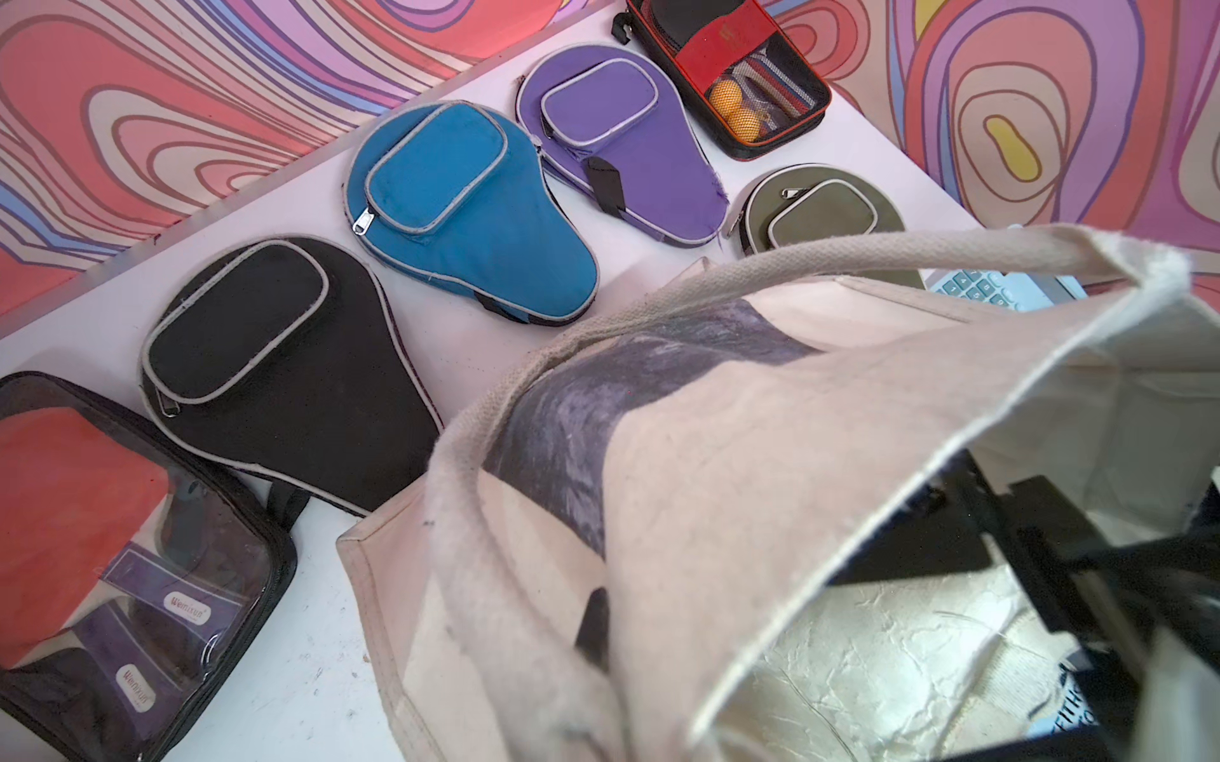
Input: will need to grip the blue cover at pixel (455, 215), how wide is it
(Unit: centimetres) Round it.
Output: 19cm.
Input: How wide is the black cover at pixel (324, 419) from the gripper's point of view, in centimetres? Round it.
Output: 23cm.
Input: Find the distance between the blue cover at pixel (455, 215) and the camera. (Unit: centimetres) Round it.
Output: 42cm.
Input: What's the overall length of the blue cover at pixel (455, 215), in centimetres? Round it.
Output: 26cm.
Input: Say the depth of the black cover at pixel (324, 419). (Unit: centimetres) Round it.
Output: 36cm.
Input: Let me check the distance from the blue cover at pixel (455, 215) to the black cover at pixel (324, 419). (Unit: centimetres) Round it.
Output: 21cm.
